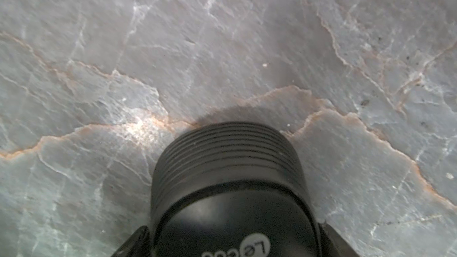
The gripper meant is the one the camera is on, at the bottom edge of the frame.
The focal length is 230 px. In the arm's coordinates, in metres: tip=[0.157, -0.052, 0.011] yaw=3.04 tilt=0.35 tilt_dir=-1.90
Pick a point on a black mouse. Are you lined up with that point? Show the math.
Black mouse: at (235, 228)
Spot straight below the gripper: (233, 243)
Gap right in the image ~ -0.001 m
Gap up in the image ~ 0.023 m
Image right, in the arm's axes = (cos(yaw), sin(yaw)) = (cos(3.04), sin(3.04)) = (-0.995, 0.101)
Image up, in the arm's axes = (-sin(yaw), cos(yaw)) = (-0.101, -0.995)
Move = gap right * image right + gap up * image up = -0.001 * (-0.995, 0.101) + 0.023 * (-0.101, -0.995) = (-0.001, -0.023) m
Target = tip + move = (0.157, -0.052) + (-0.001, -0.023) = (0.156, -0.075) m
Distance to move = sqrt((-0.001)**2 + (-0.023)**2) = 0.023 m
Lined up (within 0.02 m)? 0.023 >= 0.02, so no
